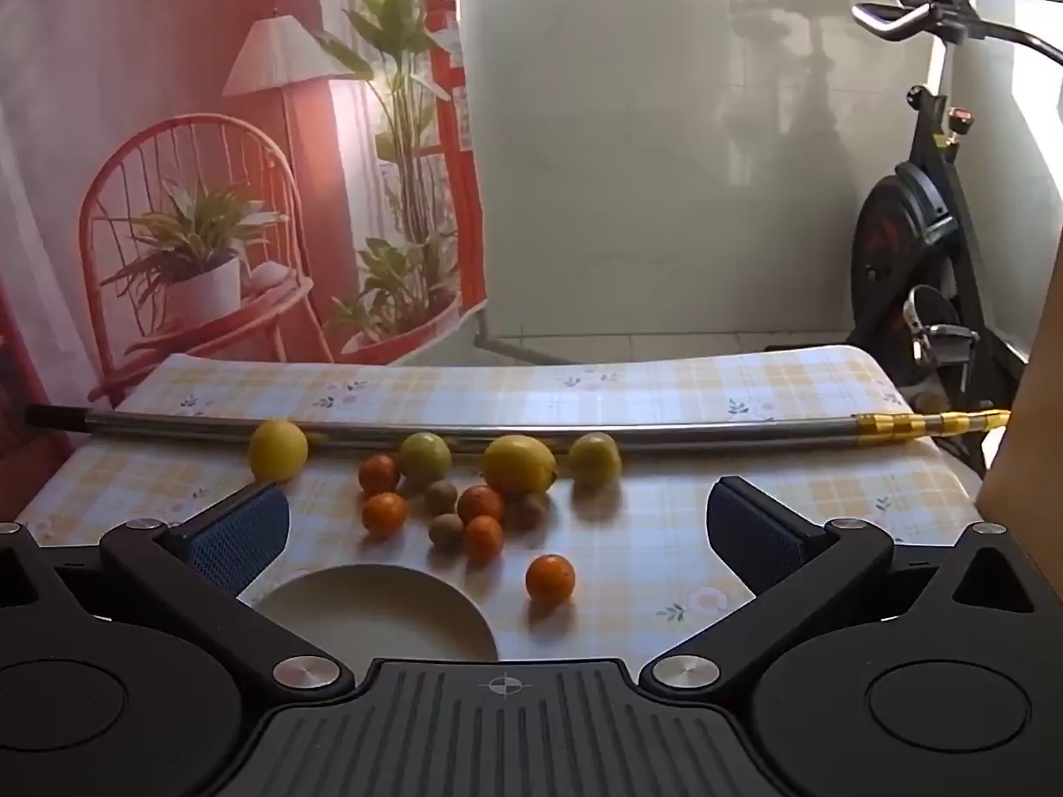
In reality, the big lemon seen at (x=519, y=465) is 63 mm wide.
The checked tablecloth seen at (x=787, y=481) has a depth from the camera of 517 mm.
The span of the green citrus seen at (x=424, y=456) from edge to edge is 47 mm.
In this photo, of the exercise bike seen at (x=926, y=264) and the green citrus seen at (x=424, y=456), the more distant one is the exercise bike.
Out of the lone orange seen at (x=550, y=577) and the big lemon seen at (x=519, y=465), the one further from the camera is the big lemon.
